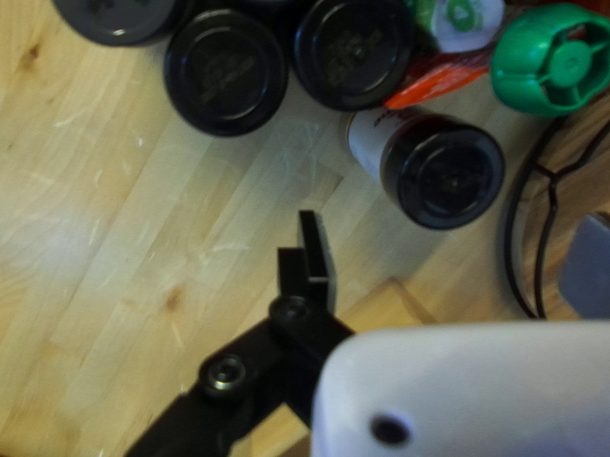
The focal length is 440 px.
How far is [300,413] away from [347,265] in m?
0.205

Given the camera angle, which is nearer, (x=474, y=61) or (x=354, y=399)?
(x=354, y=399)

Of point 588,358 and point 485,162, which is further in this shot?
point 485,162

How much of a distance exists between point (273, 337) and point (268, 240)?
0.189m

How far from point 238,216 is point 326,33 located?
0.158 m

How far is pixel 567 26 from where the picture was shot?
126 mm

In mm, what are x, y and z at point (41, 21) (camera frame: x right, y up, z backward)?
(-142, 112, -227)

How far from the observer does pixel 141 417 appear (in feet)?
1.136

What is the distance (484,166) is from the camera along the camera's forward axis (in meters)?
0.181

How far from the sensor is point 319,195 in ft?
0.964

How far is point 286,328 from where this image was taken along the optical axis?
0.109 metres

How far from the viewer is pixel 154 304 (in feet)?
1.009

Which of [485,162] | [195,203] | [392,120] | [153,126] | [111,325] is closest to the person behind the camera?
[485,162]

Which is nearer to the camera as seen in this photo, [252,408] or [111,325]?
[252,408]

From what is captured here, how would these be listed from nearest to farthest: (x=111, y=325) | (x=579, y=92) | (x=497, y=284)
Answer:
1. (x=579, y=92)
2. (x=111, y=325)
3. (x=497, y=284)

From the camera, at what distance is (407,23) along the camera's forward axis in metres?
0.158

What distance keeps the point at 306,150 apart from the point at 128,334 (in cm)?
18.4

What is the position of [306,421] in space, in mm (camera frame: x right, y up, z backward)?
(0, -49, -114)

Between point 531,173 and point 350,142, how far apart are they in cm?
11.6

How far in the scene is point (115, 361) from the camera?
1.054 feet

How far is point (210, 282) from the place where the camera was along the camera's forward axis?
0.307m

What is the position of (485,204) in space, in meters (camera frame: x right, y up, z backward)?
(0.073, 0.010, -0.189)
